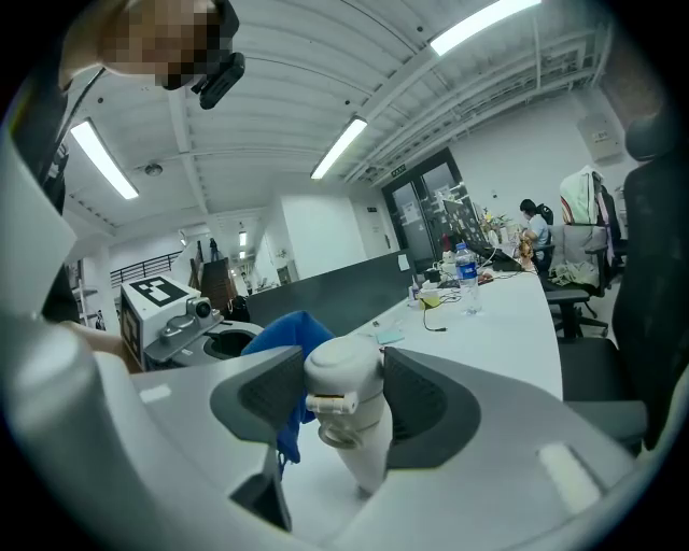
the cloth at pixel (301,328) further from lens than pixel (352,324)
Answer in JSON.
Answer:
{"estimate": false}
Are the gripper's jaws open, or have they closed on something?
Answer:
They are closed around a white object.
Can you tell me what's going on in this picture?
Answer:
A gripper holds a white object above a long white desk in a bright room, with a blue cloth nearby and a person sitting further back.
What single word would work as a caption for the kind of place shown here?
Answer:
Office
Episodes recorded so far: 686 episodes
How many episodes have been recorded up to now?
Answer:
So far, 686 episodes have been recorded.
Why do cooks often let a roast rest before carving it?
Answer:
Resting helps the meat hold on to its juices when it's cut.
